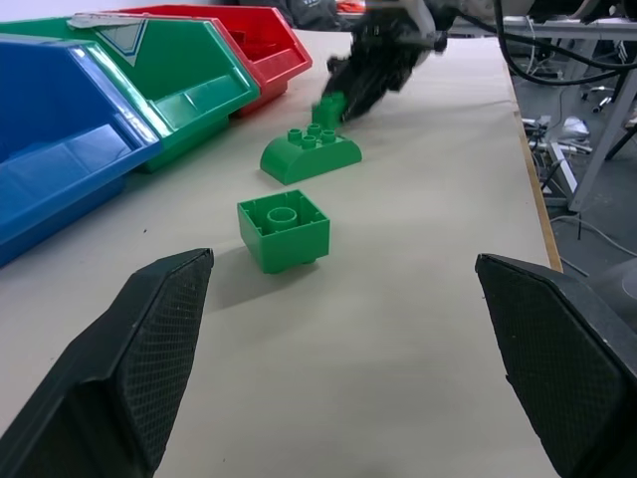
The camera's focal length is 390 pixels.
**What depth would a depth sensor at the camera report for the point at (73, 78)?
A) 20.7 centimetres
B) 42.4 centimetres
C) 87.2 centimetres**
A) 20.7 centimetres

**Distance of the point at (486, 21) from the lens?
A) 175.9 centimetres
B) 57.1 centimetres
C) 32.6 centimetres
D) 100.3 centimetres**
C) 32.6 centimetres

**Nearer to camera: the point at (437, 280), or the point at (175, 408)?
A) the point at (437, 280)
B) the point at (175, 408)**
B) the point at (175, 408)

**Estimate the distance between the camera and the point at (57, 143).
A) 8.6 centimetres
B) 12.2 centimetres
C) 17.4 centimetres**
C) 17.4 centimetres

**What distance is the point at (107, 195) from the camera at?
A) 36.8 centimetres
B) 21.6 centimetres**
B) 21.6 centimetres

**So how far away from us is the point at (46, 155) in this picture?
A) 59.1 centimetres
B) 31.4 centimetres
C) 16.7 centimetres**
C) 16.7 centimetres

